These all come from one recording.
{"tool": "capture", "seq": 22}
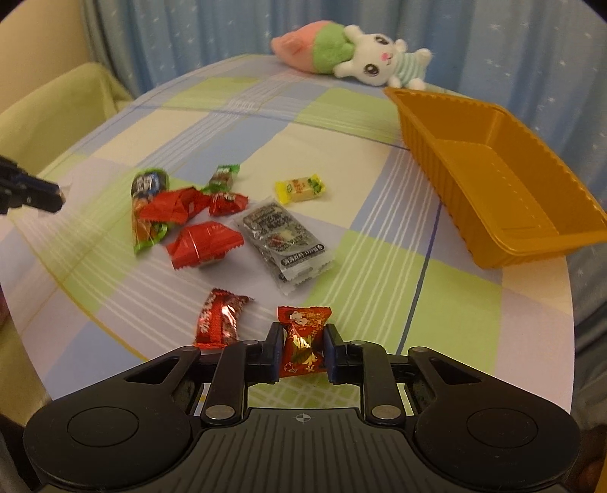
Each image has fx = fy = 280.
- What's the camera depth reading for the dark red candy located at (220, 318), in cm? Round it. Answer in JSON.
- {"value_cm": 17}
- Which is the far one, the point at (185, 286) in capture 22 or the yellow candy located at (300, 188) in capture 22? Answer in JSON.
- {"value": "yellow candy located at (300, 188) in capture 22"}
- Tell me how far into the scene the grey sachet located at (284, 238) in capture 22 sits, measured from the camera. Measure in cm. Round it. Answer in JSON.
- {"value_cm": 21}
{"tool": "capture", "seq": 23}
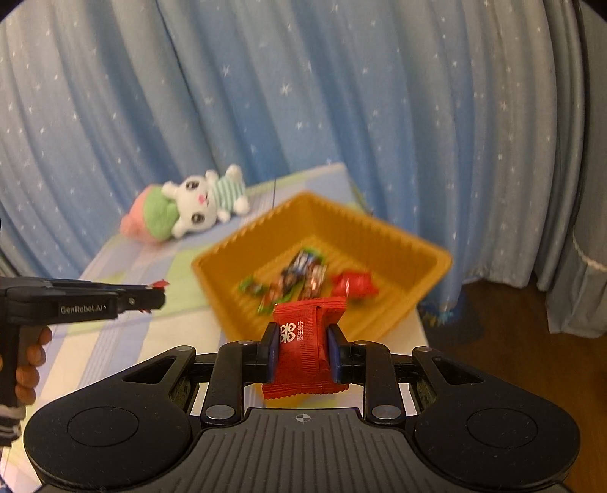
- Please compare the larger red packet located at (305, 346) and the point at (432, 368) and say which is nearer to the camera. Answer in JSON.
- {"value": "point at (432, 368)"}
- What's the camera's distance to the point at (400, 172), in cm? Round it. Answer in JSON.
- {"value_cm": 81}
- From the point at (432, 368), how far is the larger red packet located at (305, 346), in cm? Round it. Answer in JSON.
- {"value_cm": 7}
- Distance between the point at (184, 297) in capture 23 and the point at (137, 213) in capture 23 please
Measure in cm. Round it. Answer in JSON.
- {"value_cm": 27}
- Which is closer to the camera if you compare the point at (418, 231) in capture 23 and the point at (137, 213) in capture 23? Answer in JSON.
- {"value": "point at (137, 213) in capture 23"}
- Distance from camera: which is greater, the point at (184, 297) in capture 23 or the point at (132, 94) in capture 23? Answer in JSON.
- {"value": "point at (132, 94) in capture 23"}
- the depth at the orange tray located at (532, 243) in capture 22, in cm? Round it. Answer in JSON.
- {"value_cm": 15}
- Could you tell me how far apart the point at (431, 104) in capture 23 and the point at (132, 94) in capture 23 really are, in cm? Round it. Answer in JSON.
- {"value_cm": 86}
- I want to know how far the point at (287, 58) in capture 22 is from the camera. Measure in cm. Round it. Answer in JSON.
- {"value_cm": 52}
